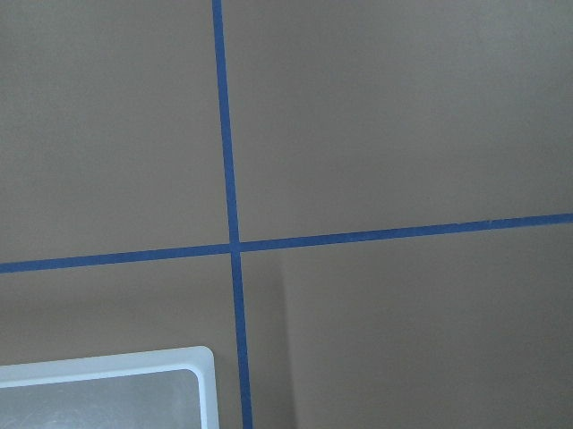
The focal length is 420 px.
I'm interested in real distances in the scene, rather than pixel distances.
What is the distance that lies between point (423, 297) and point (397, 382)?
3.55 inches

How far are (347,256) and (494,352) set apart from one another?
17.8cm

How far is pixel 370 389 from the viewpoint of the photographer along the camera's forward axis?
41.7cm

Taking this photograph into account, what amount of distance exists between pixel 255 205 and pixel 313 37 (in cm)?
19.0

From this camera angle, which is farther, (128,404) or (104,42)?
(104,42)

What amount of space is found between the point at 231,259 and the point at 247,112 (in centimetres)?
15.5

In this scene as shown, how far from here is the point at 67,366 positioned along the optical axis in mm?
354

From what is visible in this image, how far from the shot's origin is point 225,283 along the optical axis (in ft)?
1.385

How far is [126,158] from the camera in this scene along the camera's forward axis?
1.410ft

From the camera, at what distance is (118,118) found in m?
0.433

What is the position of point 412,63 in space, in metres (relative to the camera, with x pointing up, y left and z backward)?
(0.163, -0.134, -0.444)

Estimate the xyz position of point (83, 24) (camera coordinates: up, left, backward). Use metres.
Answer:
(0.204, 0.215, -0.439)

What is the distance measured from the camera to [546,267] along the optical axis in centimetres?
43.0

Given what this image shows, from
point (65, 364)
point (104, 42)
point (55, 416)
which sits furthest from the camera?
point (104, 42)

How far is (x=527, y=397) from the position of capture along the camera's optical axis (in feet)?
1.376

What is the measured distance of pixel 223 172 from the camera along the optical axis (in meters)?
0.431

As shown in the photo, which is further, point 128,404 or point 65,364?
point 128,404

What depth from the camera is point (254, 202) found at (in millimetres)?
429

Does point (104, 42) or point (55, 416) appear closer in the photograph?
point (55, 416)

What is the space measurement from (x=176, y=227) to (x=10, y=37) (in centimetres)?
26.9

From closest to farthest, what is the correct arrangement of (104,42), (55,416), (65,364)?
(65,364), (55,416), (104,42)

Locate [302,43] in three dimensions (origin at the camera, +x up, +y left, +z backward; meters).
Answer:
(0.185, -0.016, -0.443)

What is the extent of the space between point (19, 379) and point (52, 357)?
85 mm
